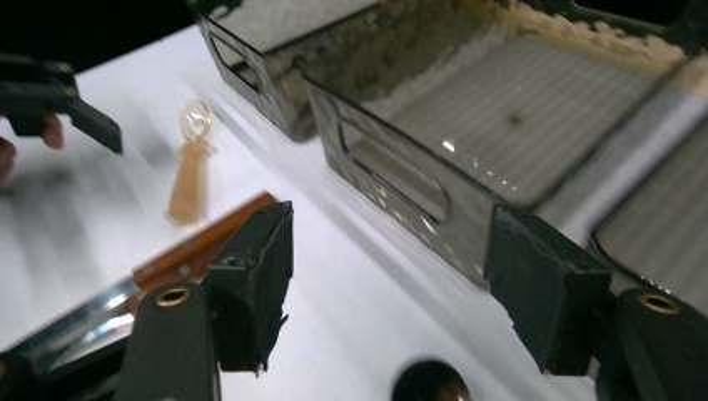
In this picture, how far from the camera is the spot at pixel 401,22?

about 251 millimeters

What's the distance to the spot at pixel 144,179 from the camera position?

about 294 millimeters

distance camera the spot at pixel 204,184

about 280 millimeters

If you measured from the camera, would the spot at pixel 202,243 or the spot at pixel 570,309 be closer?

the spot at pixel 570,309

